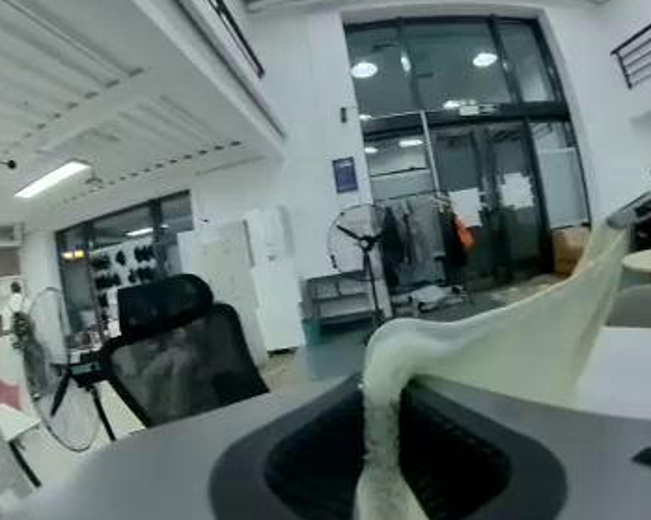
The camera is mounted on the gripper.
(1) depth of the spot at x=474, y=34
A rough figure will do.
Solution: 318cm
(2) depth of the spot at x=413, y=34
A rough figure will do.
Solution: 331cm
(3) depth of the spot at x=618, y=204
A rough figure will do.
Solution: 271cm
